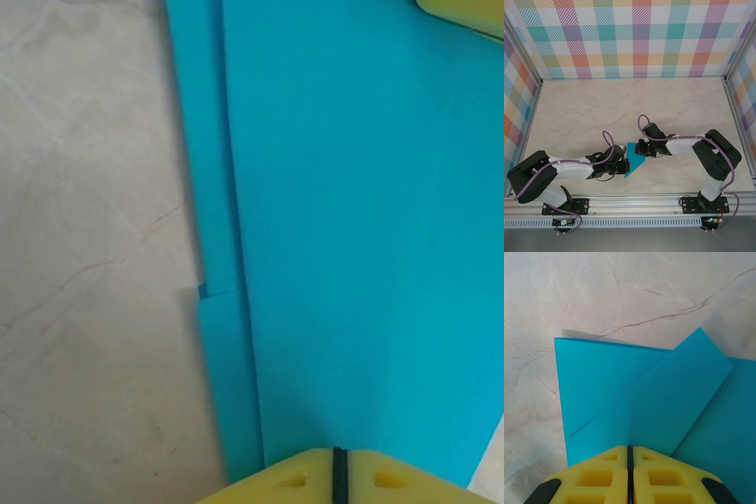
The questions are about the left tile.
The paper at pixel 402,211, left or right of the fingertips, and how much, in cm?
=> 1.1 centimetres to the right
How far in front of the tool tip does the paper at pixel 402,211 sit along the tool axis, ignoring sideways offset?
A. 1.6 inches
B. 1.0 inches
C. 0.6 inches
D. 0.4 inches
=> B
